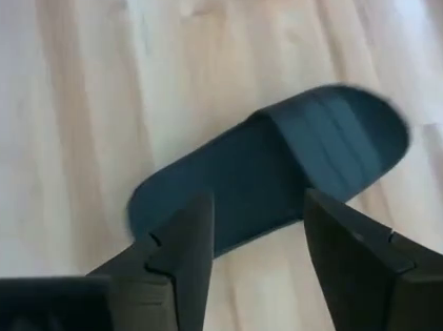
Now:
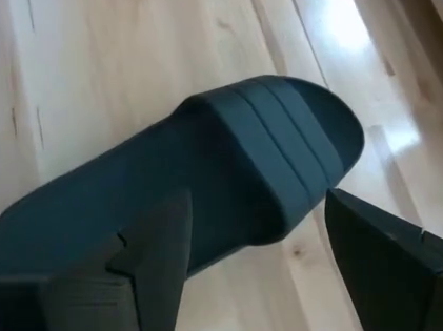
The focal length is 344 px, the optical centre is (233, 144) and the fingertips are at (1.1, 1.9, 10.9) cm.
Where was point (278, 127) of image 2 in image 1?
[325, 133]
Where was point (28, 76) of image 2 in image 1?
[146, 90]
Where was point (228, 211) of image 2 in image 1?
[283, 195]
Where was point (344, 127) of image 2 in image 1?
[390, 130]
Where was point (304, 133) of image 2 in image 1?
[347, 139]
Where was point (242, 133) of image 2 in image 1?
[294, 140]
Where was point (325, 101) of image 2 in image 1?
[373, 108]
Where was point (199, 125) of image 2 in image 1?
[263, 131]
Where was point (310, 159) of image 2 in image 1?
[351, 160]
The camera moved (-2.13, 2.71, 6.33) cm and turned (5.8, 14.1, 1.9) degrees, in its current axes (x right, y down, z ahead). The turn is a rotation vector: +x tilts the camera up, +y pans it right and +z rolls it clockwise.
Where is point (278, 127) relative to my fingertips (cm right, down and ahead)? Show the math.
In image 1: (325, 133)
Lens distortion: small
Corrected for the turn = (325, 133) rotated by (-5.8, -14.1, -1.9) degrees = (238, 166)
Shift in x = 238 − 278 = -40 px
Pixels from centre = 238 − 233 = 5 px
Depth = (focal length × move right − pixels from centre × move ahead) ÷ shift = (344 × (-2.13) − 5 × 6.33) ÷ (-40) = (-732.72 − 31.65) ÷ (-40) = -764.37 ÷ (-40) = 19.1 cm
Right of the camera = (x − centre x) × depth ÷ focal length = (278 − 233) × 19.1 ÷ 344 = 2.5 cm
Down from the camera = (y − centre y) × depth ÷ focal length = (127 − 144) × 19.1 ÷ 344 = -0.9 cm
From the fingertips = (right, down, depth) − fingertips = (2.5, -0.9, 19.1) − (1.1, 1.9, 10.9) = (1.4, -2.8, 8.2) cm
Would closing now pinch that exact spot? no
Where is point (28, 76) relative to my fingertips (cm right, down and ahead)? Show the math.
In image 1: (146, 90)
Lens distortion: small
Corrected for the turn = (146, 90) rotated by (-5.8, -14.1, -1.9) degrees = (48, 126)
Shift in y = 126 − 76 = 50 px
Pixels from centre = 126 − 144 = -18 px
Depth = (focal length × move down − pixels from centre × move ahead) ÷ shift = (344 × 2.71 − (-18) × 6.33) ÷ 50 = (932.24 − (-113.94)) ÷ 50 = 1046.18 ÷ 50 = 20.9 cm
Right of the camera ≈ -12.6 cm
Down from the camera ≈ -4.2 cm
From the fingertips = (right, down, depth) − fingertips = (-12.6, -4.2, 20.9) − (1.1, 1.9, 10.9) = (-13.7, -6.1, 10.0) cm
Would closing now pinch that exact spot? no
